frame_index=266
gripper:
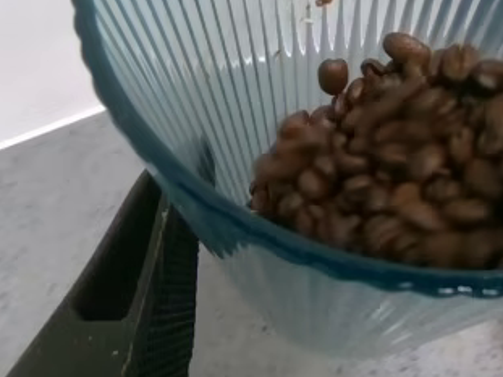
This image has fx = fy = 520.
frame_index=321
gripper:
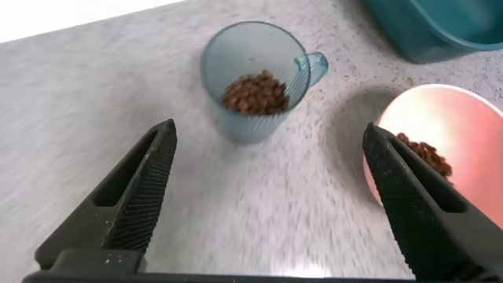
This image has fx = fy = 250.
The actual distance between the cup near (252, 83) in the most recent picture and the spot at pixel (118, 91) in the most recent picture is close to 159 mm.
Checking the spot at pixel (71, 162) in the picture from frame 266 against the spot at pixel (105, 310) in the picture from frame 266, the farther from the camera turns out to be the spot at pixel (71, 162) in the picture from frame 266.
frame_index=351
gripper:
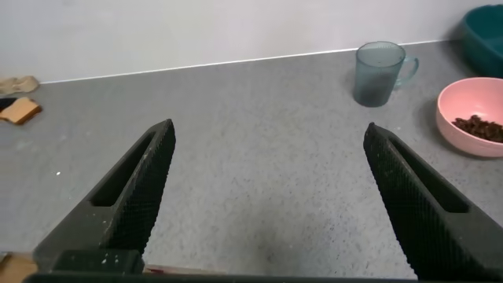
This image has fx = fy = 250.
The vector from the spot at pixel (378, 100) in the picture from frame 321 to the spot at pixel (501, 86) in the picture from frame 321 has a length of 171 mm.
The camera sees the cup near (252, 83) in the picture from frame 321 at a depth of 251 mm.
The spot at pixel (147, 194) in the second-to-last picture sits 89 mm from the camera.
